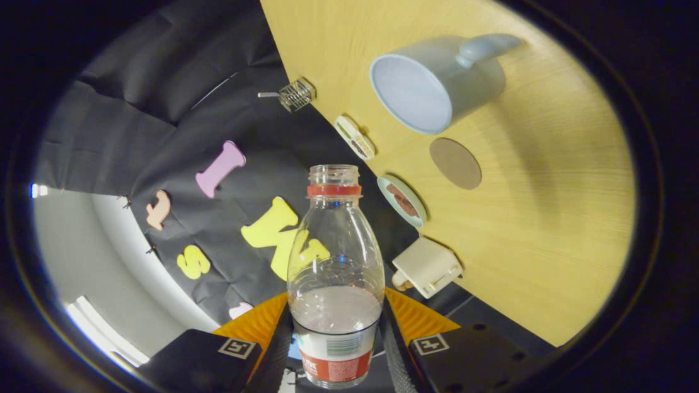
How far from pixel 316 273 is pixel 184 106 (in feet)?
3.854

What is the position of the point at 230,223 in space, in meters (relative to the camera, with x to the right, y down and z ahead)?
(-0.562, 0.142, 0.854)

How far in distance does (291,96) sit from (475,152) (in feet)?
1.744

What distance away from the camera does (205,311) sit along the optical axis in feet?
2.902

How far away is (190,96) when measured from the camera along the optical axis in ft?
2.202

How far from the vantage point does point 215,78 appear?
27.19 inches

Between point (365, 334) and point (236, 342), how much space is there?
0.072 metres

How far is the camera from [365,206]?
809 millimetres

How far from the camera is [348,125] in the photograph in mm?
553

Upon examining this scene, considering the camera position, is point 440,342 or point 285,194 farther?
point 285,194

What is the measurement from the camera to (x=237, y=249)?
2.836 ft

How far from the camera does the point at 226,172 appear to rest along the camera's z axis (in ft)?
2.712

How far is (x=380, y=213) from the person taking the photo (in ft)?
2.657

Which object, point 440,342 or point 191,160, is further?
point 191,160

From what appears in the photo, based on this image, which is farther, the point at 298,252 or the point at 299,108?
the point at 299,108

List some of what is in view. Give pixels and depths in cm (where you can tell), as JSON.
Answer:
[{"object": "table", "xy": [554, 227]}, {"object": "coaster", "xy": [456, 162], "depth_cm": 28.4}, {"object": "bottle", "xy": [335, 277], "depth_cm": 9.5}, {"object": "cup", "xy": [435, 82]}]

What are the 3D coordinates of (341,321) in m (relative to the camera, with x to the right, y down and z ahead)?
(-0.003, 0.075, 0.089)

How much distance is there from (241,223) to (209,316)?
855 millimetres
